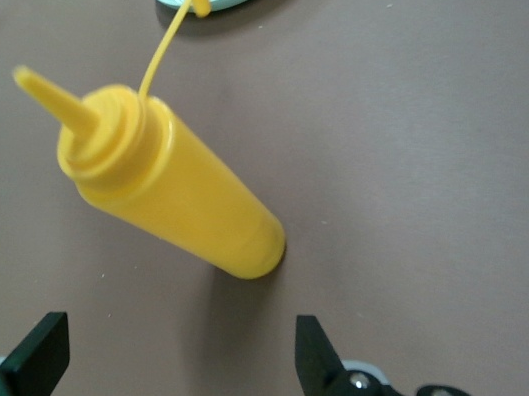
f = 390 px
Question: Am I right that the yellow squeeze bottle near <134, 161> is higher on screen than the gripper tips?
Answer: Yes.

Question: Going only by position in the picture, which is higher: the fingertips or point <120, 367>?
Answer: In the picture, the fingertips appear higher than point <120, 367>.

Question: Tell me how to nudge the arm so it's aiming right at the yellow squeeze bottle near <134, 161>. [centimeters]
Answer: Just 1.5 centimeters left and 7.0 centimeters up.

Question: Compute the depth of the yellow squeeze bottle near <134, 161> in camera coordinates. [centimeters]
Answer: Estimated at 12.9 centimeters.

